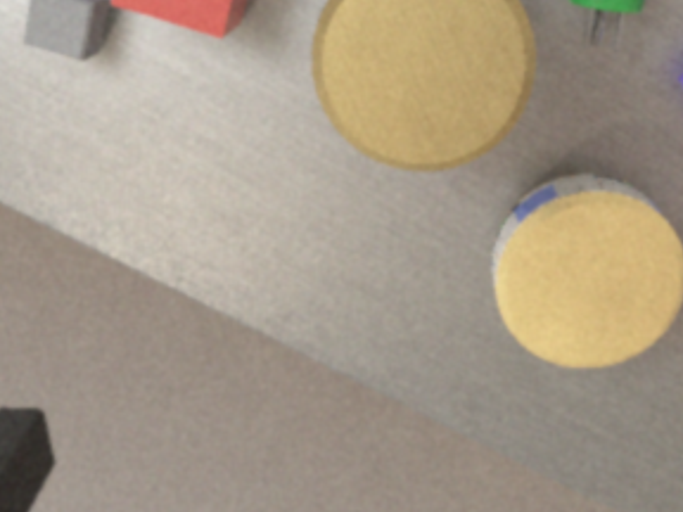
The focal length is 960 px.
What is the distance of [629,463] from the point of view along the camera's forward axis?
1.595ft

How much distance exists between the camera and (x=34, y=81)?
1.435ft

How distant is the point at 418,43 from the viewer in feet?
1.014

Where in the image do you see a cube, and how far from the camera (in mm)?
(65,20), 402 mm

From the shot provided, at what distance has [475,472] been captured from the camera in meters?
1.187

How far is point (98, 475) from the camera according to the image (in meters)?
0.865

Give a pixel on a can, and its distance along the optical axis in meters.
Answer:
[423, 53], 0.310 meters

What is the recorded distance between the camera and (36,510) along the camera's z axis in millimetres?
796

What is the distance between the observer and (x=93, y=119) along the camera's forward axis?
44.1 centimetres

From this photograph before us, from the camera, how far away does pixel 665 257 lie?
40.7 centimetres
